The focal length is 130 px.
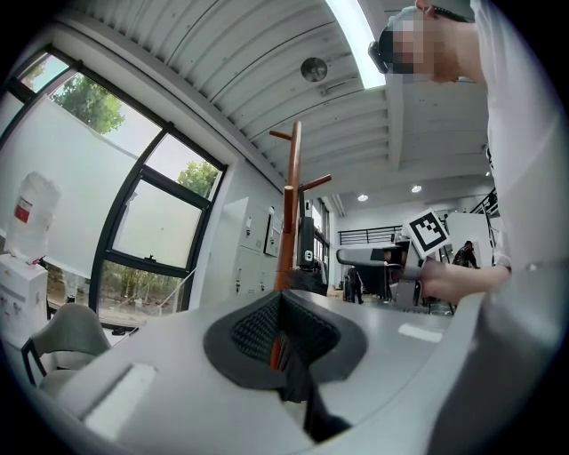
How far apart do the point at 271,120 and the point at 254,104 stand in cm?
29.2

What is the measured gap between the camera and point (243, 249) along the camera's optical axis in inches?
42.48

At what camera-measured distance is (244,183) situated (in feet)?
5.852

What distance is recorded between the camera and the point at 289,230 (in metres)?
0.264

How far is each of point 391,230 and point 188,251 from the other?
7.803m

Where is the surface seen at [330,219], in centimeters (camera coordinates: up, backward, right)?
(32.7, -685.8, 245.3)

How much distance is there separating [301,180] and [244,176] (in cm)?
122.5

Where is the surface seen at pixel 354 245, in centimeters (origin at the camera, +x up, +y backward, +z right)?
(-101.3, -641.1, 362.9)

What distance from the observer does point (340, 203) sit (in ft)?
20.835

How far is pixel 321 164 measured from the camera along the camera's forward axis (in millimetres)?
2122

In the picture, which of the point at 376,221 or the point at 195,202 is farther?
the point at 376,221

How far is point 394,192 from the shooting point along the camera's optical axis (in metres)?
5.229

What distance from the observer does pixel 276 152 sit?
1974 mm

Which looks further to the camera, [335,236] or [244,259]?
[335,236]

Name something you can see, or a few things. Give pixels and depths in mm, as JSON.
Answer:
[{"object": "rack", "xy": [290, 213], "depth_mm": 241}]

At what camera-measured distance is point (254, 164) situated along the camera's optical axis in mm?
1970

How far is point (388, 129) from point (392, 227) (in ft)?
20.362

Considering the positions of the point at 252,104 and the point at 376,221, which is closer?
the point at 252,104
